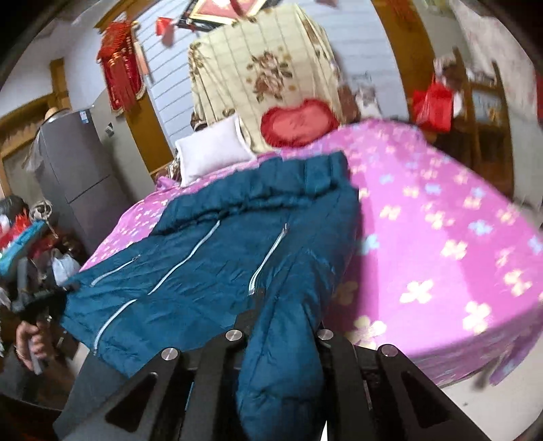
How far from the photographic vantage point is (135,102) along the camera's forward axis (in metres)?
1.12

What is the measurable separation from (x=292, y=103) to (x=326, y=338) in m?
1.33

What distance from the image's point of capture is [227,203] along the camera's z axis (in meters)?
0.43

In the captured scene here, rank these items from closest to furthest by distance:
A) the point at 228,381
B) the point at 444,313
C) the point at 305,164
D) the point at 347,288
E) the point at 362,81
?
1. the point at 228,381
2. the point at 444,313
3. the point at 347,288
4. the point at 305,164
5. the point at 362,81

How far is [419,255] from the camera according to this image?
219 millimetres

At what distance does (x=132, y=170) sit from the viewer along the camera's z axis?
1.55m

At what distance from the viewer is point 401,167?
441mm

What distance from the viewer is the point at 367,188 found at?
1.314 feet

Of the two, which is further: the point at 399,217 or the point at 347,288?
the point at 399,217

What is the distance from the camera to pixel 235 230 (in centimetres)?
36.7

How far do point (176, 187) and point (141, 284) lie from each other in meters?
0.96

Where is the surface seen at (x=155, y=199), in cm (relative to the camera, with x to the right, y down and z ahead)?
(-62.1, -21.7, 96.5)

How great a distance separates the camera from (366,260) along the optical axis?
249mm

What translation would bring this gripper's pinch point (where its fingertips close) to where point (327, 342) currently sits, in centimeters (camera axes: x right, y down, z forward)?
(2.1, 0.5, -5.3)

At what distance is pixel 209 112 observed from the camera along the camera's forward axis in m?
1.07

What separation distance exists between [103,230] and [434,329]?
73.01 inches

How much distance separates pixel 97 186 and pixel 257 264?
168.5 centimetres

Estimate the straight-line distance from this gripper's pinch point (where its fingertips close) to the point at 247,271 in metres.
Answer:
0.14

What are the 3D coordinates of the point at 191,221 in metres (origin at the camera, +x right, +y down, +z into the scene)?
(-0.194, -0.047, 0.467)

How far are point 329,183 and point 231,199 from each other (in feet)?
0.67

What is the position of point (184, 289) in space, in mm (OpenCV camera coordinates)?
(-117, 64, 254)

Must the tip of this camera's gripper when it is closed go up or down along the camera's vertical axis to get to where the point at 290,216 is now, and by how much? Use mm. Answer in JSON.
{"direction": "up", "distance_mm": 77}

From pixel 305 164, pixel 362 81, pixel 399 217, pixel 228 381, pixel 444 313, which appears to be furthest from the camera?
pixel 362 81

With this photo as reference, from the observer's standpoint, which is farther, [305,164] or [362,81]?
[362,81]

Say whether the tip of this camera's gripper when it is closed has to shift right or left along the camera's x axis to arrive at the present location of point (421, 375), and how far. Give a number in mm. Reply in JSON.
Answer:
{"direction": "right", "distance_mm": 52}

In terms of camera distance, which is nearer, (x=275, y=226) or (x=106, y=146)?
(x=275, y=226)

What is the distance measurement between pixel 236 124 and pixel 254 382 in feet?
4.18
